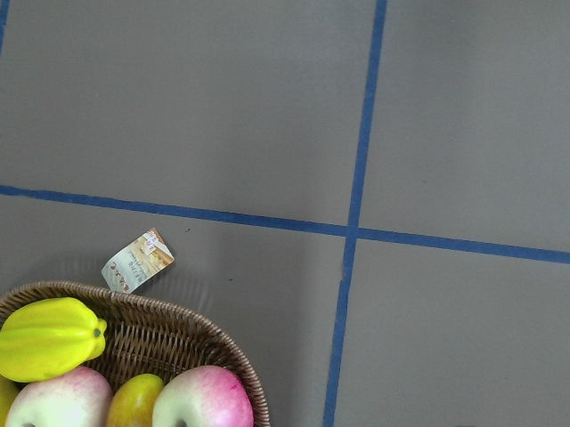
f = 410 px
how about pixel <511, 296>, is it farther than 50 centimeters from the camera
Nope
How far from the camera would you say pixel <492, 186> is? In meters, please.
It's about 0.370 meters away.
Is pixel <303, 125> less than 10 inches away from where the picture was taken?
Nope
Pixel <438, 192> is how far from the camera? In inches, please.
14.8 inches, roughly.
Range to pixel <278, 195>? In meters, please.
Roughly 0.396 meters from the viewpoint.
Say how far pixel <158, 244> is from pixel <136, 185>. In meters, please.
It's about 0.064 meters.
